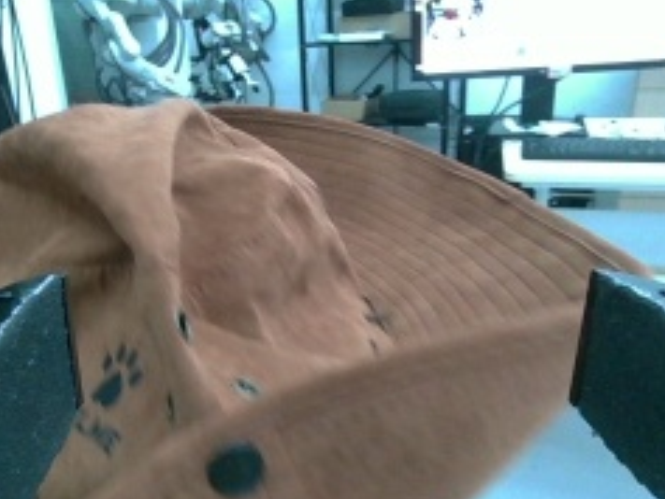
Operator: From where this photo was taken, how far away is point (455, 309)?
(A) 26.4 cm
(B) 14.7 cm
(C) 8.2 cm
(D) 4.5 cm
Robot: (A)
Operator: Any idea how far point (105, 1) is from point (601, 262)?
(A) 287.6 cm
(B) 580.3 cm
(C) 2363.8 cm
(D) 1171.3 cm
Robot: (A)
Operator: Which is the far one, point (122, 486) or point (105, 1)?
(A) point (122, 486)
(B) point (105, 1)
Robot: (B)
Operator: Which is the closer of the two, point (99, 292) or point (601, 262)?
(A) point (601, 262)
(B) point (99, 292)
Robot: (B)
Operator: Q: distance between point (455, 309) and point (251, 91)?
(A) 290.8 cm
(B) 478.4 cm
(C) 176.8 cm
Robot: (A)
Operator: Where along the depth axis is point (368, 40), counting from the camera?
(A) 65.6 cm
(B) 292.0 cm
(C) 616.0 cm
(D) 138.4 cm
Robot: (B)
